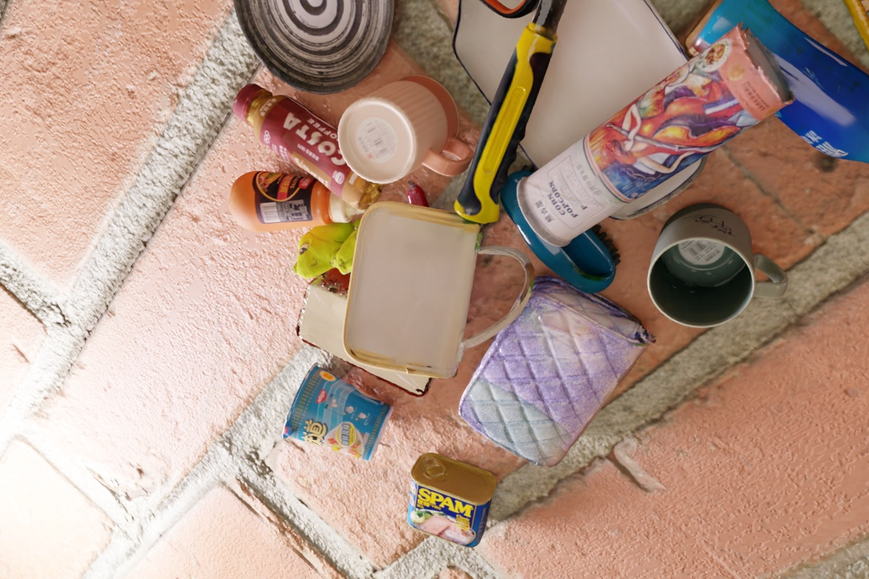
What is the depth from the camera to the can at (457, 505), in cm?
89.9
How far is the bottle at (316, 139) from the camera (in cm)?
75.4
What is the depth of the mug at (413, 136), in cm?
69.3
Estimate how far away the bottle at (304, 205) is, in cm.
79.4
